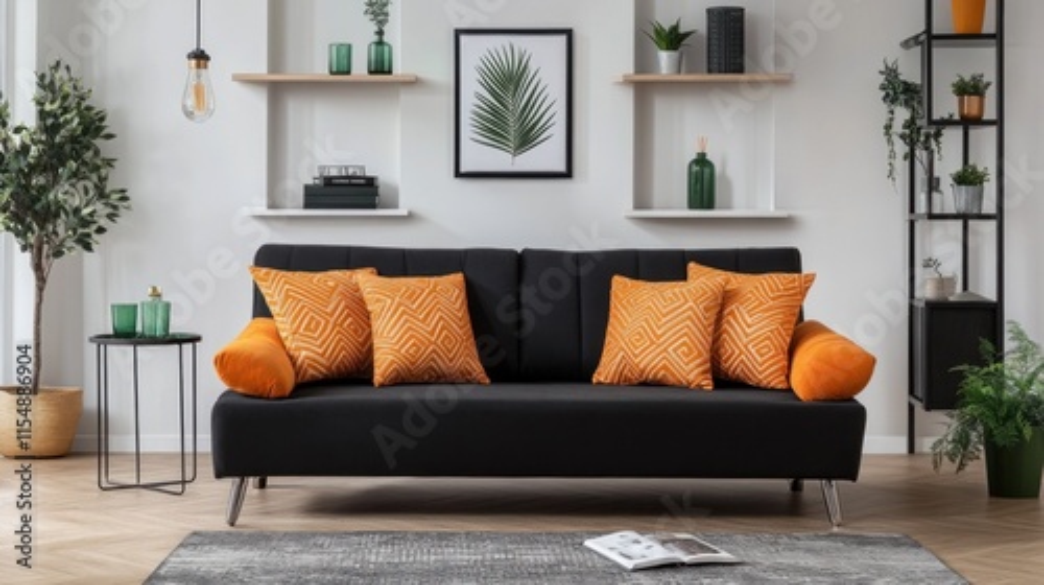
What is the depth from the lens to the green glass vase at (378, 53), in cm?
687.5
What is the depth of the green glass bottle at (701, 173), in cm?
691.4
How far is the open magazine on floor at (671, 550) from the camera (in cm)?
414.1
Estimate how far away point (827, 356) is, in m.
5.266
